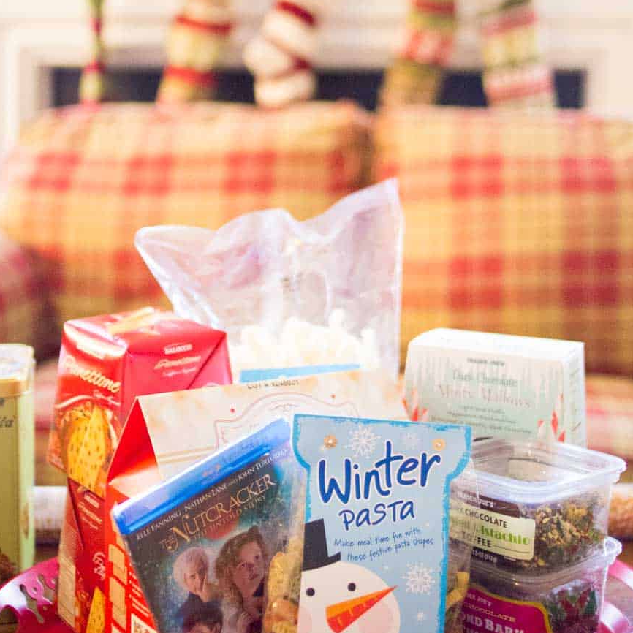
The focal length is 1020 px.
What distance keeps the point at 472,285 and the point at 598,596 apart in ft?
3.78

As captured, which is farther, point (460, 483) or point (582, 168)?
point (582, 168)

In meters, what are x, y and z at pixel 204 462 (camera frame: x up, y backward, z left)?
(-0.07, -0.51, 0.06)

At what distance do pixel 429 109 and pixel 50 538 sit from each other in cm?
135

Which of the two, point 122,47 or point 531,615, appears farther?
point 122,47

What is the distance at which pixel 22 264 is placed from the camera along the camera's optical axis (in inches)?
69.7

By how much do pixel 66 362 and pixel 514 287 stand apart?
3.83 ft

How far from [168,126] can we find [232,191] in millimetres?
218

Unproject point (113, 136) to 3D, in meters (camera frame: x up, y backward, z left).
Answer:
(0.34, -1.92, 0.38)

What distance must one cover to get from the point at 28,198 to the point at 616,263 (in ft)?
3.45

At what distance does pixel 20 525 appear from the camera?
0.70m

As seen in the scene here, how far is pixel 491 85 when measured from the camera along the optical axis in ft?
8.34

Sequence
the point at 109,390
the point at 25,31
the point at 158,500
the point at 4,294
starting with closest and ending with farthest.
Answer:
the point at 158,500, the point at 109,390, the point at 4,294, the point at 25,31

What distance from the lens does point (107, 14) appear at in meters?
2.73

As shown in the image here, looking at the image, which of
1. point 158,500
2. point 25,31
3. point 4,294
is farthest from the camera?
point 25,31

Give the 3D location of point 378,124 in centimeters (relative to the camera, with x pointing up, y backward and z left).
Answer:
(36, -191, -12)

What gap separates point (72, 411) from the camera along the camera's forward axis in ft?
2.13

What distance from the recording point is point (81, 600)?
63cm

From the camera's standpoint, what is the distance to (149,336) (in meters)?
0.61

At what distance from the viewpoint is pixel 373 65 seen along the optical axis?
276 cm

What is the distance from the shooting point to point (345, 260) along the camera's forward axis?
33.8 inches

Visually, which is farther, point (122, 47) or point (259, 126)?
point (122, 47)

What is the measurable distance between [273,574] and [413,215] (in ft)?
4.29
